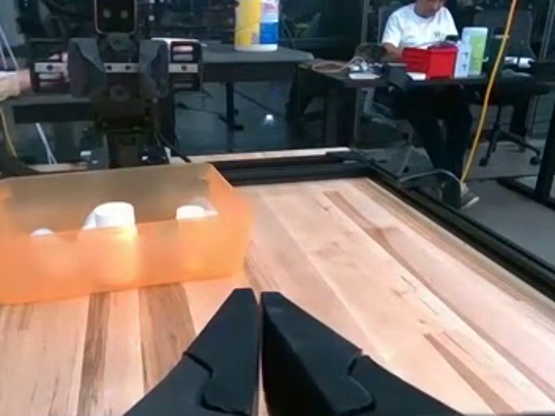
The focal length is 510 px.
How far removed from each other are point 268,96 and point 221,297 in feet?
10.541

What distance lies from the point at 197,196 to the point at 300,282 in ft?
0.687

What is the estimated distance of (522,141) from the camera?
3707 mm

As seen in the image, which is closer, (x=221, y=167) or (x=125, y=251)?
(x=125, y=251)

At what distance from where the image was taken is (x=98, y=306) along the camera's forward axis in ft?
1.434

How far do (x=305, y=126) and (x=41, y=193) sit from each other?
299.8cm

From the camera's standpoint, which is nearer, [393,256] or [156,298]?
[156,298]

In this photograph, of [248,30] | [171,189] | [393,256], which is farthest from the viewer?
[248,30]

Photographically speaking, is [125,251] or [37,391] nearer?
[37,391]

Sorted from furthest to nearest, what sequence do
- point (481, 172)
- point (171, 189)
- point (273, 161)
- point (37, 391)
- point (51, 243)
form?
point (481, 172), point (273, 161), point (171, 189), point (51, 243), point (37, 391)

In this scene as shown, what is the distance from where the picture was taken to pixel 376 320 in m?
0.440

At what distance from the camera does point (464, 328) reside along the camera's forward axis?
43.7 centimetres

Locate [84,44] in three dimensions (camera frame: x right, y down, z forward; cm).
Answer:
(-19.9, -16.9, 51.1)

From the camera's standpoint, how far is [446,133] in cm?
313.3

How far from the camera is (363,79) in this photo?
2409mm

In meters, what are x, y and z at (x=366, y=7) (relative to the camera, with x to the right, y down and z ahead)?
(0.612, -1.411, 3.725)

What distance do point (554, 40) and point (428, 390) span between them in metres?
3.933

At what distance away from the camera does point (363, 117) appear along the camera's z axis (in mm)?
3543

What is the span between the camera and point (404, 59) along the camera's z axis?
2.658 m

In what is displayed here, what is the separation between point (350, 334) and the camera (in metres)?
0.420

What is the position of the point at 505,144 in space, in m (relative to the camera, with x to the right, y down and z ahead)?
(1.608, -0.452, 3.877)

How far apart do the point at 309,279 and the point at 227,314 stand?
41.7 centimetres

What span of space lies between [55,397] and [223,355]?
313 mm
